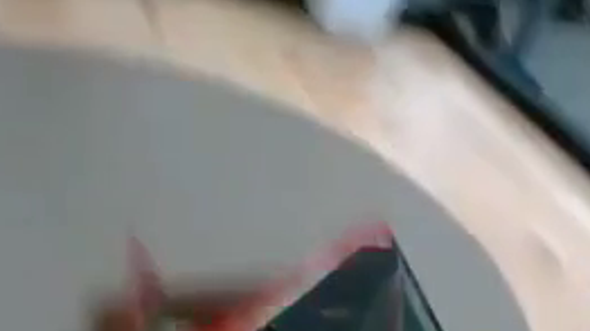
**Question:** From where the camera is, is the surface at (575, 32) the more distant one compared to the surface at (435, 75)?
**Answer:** yes

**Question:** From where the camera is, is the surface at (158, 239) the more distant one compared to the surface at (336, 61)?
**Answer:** no

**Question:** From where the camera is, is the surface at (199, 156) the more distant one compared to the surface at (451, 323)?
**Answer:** yes

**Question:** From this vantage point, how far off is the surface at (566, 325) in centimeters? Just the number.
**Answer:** 35.8

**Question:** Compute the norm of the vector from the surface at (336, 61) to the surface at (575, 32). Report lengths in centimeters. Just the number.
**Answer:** 431.2

